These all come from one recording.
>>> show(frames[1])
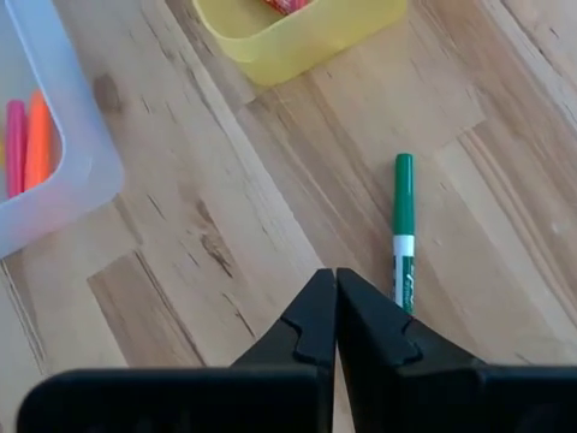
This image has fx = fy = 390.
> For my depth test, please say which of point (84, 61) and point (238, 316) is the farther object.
Point (84, 61).
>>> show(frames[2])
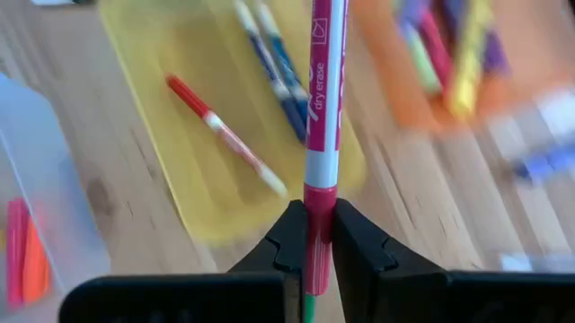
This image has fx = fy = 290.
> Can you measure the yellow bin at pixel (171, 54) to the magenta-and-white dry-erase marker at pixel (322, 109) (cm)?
21.3 centimeters.
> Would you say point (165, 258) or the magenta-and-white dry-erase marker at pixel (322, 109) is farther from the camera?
Point (165, 258).
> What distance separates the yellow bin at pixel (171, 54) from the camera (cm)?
24.9 centimeters.
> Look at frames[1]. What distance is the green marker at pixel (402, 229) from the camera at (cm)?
21.4 centimeters.
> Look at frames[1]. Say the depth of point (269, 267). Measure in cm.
23.1 centimeters.
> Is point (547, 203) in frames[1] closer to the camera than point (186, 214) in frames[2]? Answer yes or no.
Yes.
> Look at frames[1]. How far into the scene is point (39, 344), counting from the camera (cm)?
24.3 centimeters.
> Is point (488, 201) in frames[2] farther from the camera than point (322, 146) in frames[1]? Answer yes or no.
Yes.
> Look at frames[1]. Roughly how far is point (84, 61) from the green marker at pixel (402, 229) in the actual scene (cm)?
23.6 centimeters.
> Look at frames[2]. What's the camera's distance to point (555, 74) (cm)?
27.6 centimeters.
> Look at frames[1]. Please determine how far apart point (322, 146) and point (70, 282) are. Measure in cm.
17.9 centimeters.
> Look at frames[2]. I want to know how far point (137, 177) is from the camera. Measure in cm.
24.8 centimeters.
